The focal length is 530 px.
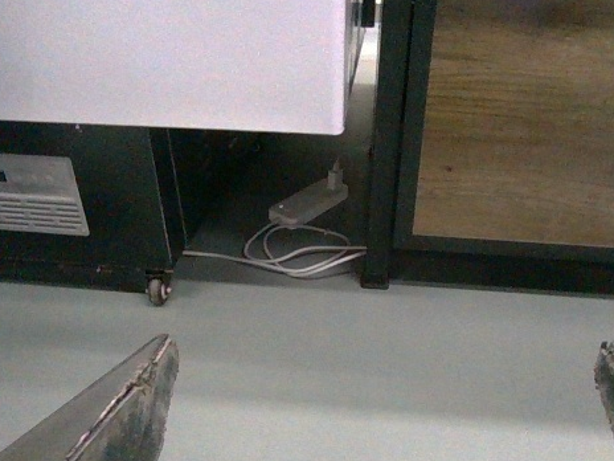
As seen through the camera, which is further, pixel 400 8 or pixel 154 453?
pixel 400 8

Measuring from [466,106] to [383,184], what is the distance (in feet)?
0.61

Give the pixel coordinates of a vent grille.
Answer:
(21,194)

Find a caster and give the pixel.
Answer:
(158,292)

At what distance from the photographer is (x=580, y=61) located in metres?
0.79

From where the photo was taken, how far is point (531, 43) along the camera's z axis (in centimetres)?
78.8

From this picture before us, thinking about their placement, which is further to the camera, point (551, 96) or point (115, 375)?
point (551, 96)

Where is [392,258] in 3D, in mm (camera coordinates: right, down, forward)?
(169, 56, 1034)

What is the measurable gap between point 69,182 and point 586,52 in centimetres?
86.3

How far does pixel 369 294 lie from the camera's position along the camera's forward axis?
98.8cm

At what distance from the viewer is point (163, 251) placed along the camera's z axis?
0.96 metres

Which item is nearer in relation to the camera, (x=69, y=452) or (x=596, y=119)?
(x=69, y=452)

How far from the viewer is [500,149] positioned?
87.6cm

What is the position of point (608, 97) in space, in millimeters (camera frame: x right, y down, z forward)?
(476, -210, 809)

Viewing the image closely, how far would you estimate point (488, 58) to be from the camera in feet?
2.65

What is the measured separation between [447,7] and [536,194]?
354 millimetres

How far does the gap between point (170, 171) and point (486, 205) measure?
562 millimetres

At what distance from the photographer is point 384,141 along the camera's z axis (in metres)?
0.87

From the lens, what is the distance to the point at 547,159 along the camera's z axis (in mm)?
874
